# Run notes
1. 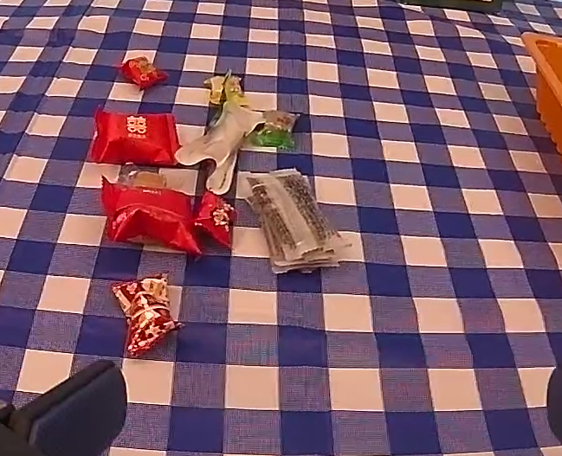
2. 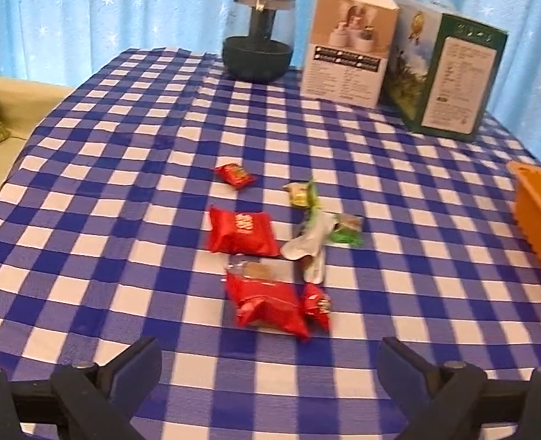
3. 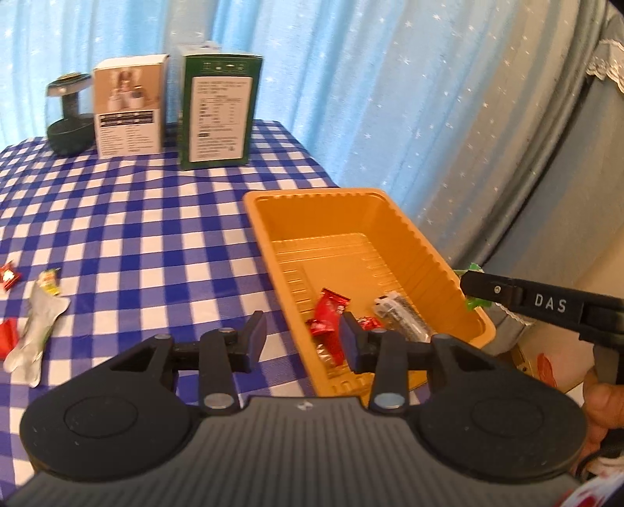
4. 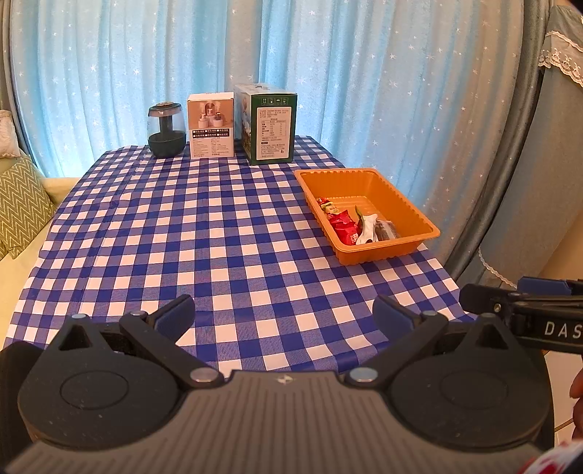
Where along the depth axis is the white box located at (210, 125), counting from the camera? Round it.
0.73 m
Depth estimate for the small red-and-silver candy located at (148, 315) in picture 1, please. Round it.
0.35 m
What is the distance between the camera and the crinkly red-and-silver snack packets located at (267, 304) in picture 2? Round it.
0.30 m
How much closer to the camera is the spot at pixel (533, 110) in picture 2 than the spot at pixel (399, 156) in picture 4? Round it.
0.15 m
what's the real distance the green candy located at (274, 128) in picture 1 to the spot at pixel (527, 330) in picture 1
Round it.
0.24 m
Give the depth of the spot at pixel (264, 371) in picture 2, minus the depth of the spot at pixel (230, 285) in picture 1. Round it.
-0.10 m
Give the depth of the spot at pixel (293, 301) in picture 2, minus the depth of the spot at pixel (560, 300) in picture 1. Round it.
-0.09 m
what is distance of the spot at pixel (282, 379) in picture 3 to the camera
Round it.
0.26 m
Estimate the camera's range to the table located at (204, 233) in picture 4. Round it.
0.51 m
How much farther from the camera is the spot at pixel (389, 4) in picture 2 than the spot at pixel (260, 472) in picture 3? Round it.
0.59 m
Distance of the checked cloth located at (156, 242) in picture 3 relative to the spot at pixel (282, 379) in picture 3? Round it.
0.23 m
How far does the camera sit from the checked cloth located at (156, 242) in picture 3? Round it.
0.34 m
